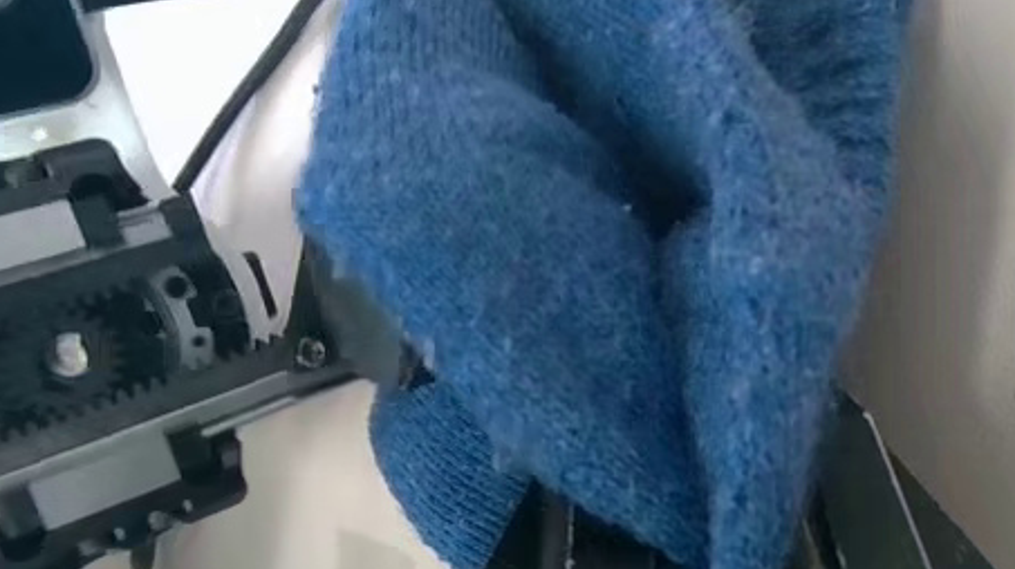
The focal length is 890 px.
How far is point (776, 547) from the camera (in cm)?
6.0
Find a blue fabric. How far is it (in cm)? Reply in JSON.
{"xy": [601, 155], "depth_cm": 7.9}
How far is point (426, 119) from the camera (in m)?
0.07
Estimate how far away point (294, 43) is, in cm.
22.5
